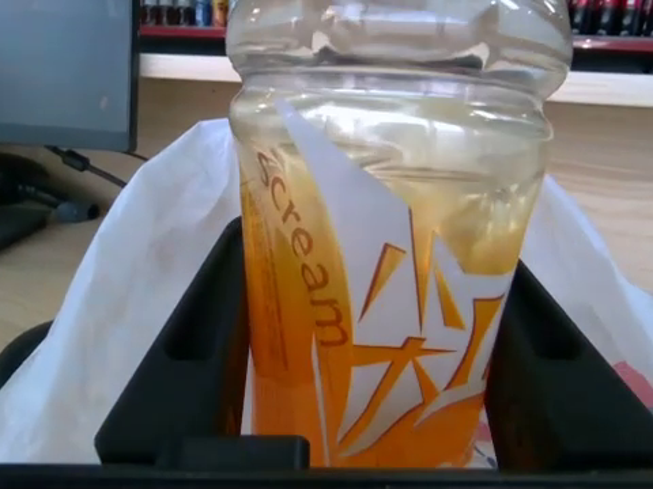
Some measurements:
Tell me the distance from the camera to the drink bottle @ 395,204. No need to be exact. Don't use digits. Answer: seventy-three millimetres
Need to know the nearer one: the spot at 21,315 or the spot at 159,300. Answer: the spot at 159,300
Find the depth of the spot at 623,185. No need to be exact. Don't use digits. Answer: three hundred eighty-one millimetres
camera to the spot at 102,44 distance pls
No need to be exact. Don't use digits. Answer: three hundred fifty-two millimetres
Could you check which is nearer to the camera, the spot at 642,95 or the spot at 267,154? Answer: the spot at 267,154
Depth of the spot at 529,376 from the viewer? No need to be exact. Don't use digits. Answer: seventy-seven millimetres
